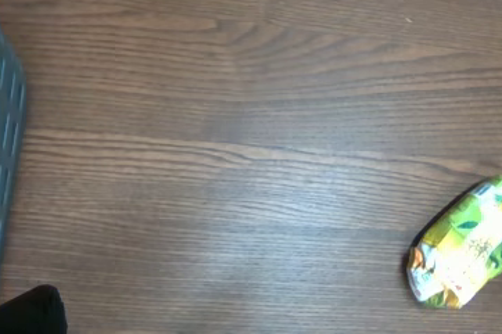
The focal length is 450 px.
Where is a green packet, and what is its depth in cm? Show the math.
Location: (469, 245)
Edges: (447, 214), (499, 273)
Size in pixels = √((499 − 447)² + (273 − 214)²) = 79 px
Actual size ≈ 6.7 cm
Depth = focal length × actual size ÷ size in pixels = 450 × 6.7 ÷ 79 = 38.2 cm
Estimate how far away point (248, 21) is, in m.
0.439
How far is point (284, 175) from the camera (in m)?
0.411
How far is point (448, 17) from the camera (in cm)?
48.3
